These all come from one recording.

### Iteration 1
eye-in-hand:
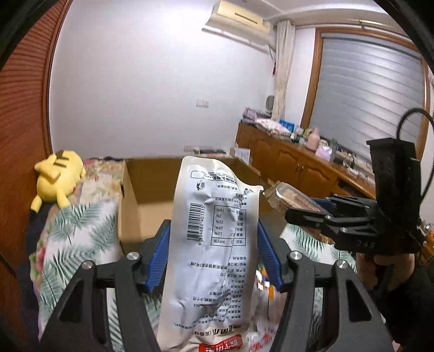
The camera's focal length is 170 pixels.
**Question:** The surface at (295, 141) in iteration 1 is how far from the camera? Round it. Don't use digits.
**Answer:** one hundred sixty-nine centimetres


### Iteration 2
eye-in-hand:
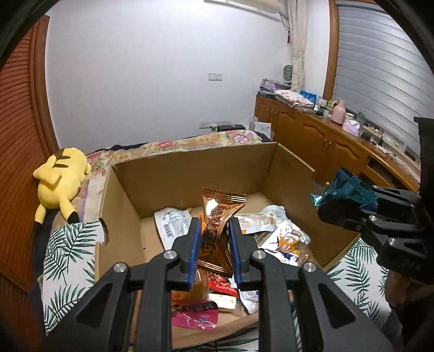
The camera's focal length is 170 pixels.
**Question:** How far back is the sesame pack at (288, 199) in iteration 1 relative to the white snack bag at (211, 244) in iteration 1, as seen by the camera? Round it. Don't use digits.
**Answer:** eight centimetres

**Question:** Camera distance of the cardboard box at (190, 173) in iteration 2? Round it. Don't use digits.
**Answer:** twenty-seven centimetres

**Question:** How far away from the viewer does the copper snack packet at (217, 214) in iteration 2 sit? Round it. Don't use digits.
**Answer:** twelve centimetres

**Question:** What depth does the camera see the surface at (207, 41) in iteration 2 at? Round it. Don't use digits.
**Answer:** one hundred thirty-three centimetres

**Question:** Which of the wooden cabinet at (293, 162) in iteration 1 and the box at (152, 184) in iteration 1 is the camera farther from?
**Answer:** the wooden cabinet

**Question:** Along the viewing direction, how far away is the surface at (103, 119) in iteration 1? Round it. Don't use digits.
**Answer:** one hundred forty-six centimetres

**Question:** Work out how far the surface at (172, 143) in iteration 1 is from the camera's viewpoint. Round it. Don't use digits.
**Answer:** two hundred two centimetres

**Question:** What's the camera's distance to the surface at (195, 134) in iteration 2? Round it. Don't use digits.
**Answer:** two hundred one centimetres

